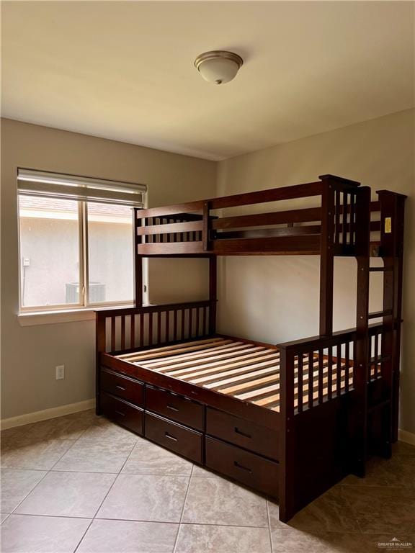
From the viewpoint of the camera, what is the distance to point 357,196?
240 centimetres

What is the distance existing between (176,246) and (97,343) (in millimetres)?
1111

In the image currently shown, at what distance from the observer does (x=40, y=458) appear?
2.71 metres

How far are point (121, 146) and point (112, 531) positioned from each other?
2.98m

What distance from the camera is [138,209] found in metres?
3.61

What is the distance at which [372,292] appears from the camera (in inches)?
122

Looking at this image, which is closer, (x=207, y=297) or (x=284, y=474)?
(x=284, y=474)

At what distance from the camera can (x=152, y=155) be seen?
3910mm

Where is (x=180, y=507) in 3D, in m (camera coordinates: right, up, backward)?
(-0.15, -1.25, -2.20)

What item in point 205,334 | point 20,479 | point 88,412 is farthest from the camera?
point 205,334

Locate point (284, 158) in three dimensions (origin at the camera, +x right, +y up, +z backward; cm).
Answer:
(71, 108, -374)

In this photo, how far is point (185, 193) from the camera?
4.18 m

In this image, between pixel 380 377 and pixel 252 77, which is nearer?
pixel 252 77

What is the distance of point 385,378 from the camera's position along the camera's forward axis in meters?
2.79

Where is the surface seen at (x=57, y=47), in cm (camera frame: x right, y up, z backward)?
(-74, 114, -202)

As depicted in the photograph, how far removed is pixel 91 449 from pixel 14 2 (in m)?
2.60

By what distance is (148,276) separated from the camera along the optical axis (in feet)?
12.9

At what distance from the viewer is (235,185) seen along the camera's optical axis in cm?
424

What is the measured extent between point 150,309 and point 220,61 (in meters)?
2.29

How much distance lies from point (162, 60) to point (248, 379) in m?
2.00

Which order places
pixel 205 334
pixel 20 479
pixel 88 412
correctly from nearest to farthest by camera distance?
pixel 20 479, pixel 88 412, pixel 205 334

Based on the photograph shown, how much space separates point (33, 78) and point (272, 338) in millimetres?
2840
